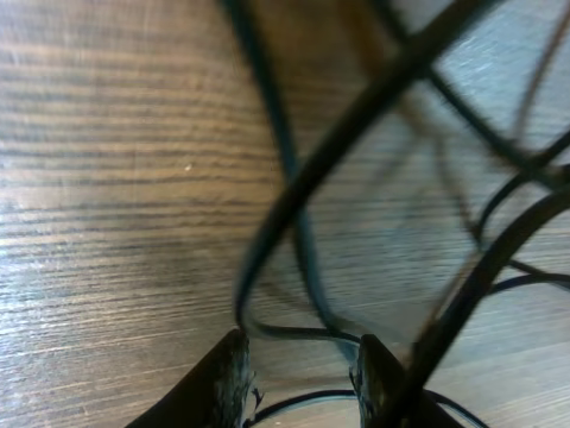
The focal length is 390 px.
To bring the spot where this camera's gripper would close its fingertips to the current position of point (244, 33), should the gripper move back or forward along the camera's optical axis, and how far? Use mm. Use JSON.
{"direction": "back", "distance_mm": 20}

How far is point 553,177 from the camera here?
126 mm

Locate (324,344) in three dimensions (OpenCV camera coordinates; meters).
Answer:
(0.014, 0.045, 0.133)

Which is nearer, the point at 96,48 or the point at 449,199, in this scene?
the point at 96,48

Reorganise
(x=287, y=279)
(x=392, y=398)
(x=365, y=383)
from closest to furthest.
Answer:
(x=392, y=398) < (x=365, y=383) < (x=287, y=279)

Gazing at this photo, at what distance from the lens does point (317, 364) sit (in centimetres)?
13.8

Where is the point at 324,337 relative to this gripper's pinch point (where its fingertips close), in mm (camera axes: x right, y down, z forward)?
(9, 8, 36)

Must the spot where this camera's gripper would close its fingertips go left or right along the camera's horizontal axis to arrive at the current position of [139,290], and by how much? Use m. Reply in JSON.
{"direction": "left", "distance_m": 0.041}

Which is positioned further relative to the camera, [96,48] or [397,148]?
[397,148]

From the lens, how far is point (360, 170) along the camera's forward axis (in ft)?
0.328

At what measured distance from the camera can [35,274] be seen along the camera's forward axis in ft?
0.291

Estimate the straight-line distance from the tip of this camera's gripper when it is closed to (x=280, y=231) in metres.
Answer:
0.031

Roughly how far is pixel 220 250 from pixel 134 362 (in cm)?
4.3

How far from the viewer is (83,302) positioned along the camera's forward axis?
96mm

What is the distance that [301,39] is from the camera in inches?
3.12

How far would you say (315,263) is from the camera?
0.367 feet

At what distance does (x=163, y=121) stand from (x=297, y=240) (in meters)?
0.046

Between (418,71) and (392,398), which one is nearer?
(392,398)

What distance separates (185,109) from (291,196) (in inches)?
1.30

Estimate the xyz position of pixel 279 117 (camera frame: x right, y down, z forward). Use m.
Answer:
(-0.001, -0.022, 0.086)

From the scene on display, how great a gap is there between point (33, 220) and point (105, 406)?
0.065 metres

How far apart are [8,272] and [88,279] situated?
0.015 meters

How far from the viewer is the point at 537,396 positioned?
22.6 centimetres

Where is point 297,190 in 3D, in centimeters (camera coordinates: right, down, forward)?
(0.3, -0.6, 9.8)

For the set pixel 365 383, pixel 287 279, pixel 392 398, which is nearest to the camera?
pixel 392 398

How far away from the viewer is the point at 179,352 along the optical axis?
11.4cm
